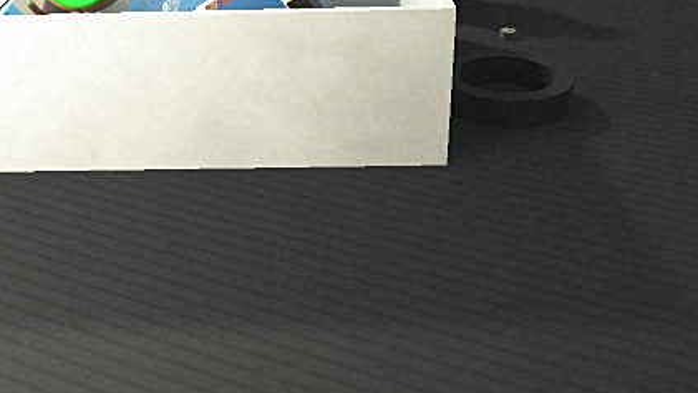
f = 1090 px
how far away is point (145,40) from the camera in this shot -> 29.3 inches.
What's the depth of point (289,4) in this frame? -> 30.6 inches.
How far does point (430,105) lie from the point of view of this shot? -> 31.0 inches.
Is point (431,179) less than 16 inches out from the lens? -> Nope.
